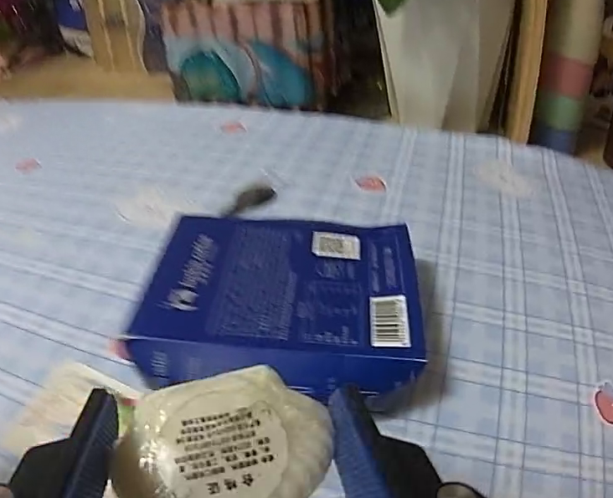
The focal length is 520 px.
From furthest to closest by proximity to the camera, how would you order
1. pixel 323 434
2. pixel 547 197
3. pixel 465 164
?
1. pixel 465 164
2. pixel 547 197
3. pixel 323 434

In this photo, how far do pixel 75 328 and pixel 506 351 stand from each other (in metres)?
0.274

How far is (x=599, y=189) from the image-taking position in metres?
0.465

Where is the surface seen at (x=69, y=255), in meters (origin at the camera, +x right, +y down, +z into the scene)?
(-0.181, 0.004, 0.367)

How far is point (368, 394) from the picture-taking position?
238 millimetres

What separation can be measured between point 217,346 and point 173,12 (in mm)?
487

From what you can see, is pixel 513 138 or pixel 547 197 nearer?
pixel 547 197

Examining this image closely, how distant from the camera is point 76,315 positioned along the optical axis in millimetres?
316

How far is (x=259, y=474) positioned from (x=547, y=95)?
0.554 meters

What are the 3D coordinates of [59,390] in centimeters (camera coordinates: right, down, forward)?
(-14.0, 8.1, 26.3)

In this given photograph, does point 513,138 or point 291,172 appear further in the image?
point 513,138

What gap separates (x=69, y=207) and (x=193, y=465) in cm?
38.4

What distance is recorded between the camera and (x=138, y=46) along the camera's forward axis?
30.86 inches

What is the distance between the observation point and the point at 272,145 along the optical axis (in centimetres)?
51.2

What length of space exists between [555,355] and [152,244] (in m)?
0.296

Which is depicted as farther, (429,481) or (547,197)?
(547,197)

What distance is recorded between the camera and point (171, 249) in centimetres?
30.2

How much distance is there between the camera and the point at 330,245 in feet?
1.037

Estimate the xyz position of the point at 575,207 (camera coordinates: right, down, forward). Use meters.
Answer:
(0.254, -0.041, 0.435)

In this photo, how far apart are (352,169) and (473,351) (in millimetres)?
228

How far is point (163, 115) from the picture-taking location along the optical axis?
22.98 inches

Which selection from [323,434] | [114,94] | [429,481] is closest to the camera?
[429,481]

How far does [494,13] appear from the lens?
489 mm
